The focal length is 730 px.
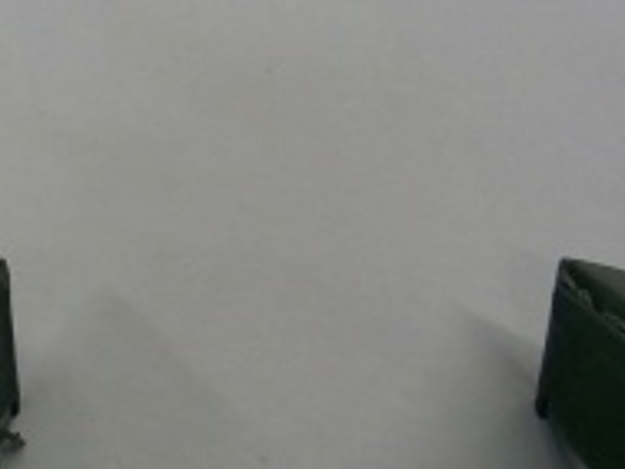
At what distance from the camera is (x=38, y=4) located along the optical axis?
14.0cm

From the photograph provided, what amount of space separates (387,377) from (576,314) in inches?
1.27

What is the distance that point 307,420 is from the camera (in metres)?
0.104

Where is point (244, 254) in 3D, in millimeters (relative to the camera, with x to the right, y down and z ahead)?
(-11, 3, 116)

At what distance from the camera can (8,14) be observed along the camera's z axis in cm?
13.8

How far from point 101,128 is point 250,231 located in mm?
34

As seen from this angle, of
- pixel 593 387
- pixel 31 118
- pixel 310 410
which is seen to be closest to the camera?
pixel 593 387

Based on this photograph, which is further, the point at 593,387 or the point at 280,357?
the point at 280,357

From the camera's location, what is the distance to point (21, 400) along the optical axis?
0.100 metres

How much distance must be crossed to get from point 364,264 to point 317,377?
0.069 feet

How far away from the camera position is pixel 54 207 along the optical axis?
11.7 cm

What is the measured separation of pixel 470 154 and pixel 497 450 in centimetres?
5.2

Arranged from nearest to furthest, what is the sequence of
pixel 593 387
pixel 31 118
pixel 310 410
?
pixel 593 387
pixel 310 410
pixel 31 118

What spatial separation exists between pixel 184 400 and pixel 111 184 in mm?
40

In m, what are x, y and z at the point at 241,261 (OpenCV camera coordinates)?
(-0.012, 0.004, 0.116)

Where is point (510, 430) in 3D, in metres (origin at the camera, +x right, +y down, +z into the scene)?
(0.028, 0.028, 0.107)

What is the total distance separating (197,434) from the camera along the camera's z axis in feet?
0.331

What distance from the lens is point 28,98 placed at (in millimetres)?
128

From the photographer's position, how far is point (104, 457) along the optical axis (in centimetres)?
9.7

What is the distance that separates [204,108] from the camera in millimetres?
131

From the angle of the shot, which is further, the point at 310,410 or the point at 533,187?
the point at 533,187

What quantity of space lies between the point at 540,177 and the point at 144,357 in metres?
0.075

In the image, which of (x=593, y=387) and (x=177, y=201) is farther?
(x=177, y=201)
